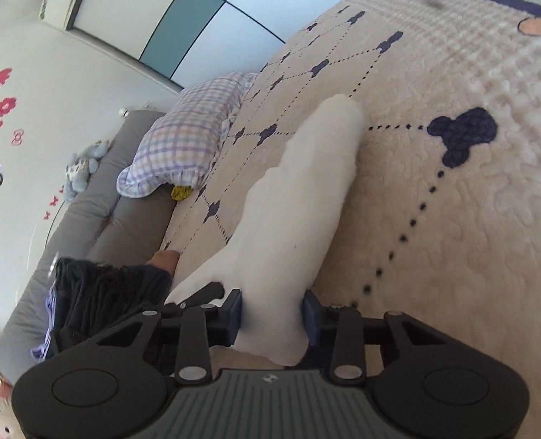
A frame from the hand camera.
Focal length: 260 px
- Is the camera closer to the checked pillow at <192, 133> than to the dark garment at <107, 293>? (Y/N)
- N
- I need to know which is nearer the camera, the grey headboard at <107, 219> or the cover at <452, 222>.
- The cover
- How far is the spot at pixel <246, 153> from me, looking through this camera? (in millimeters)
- 577 mm
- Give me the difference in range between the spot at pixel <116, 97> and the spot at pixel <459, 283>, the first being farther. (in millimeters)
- 1219 mm
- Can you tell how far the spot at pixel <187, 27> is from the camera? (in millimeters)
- 1316 mm
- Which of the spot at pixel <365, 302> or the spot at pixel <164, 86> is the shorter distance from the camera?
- The spot at pixel <365, 302>
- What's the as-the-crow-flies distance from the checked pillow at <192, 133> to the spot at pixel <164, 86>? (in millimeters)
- 1206 mm
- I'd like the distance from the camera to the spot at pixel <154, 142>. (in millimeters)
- 826 mm
